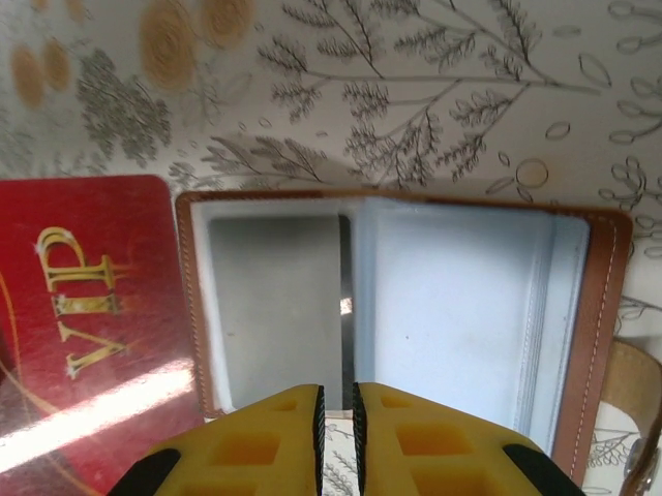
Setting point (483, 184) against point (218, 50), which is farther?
point (218, 50)

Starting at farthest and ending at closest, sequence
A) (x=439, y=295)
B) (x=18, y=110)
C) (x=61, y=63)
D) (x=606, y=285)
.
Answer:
(x=18, y=110) → (x=61, y=63) → (x=439, y=295) → (x=606, y=285)

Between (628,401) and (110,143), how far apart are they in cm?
27.3

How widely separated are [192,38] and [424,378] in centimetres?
17.7

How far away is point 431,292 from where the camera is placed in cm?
14.1

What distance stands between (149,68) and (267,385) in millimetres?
167

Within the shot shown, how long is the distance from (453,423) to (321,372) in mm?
112

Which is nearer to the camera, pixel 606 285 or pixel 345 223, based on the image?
pixel 606 285

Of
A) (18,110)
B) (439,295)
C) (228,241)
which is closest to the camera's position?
(439,295)

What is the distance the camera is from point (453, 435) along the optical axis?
0.225 ft

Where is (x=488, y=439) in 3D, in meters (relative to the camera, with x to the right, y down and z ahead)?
(0.025, 0.031, 0.064)

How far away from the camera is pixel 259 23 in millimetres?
161

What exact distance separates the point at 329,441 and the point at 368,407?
0.14 metres

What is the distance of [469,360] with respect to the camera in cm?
14.2

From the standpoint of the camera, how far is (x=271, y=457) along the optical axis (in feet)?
0.24

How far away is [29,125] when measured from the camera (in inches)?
11.13

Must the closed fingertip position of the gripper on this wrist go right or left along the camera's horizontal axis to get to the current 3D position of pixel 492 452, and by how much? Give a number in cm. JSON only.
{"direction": "right", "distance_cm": 2.3}

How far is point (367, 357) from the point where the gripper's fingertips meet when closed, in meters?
0.07

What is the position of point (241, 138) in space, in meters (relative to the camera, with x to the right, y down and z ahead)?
(-0.042, -0.049, 0.182)

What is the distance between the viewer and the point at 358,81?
0.477 ft

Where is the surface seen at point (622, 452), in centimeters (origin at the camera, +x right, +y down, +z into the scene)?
(9.4, 6.7, 13.0)

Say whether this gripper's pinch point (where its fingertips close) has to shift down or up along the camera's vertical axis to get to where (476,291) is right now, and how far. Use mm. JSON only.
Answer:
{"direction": "up", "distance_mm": 21}

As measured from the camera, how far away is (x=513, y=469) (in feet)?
0.18

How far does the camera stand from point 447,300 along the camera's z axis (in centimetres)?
13.9

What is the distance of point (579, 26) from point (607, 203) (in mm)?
49

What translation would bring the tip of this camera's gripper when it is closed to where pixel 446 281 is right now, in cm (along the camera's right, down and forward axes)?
(3.7, -2.4, 4.4)

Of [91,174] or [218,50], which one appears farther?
[91,174]
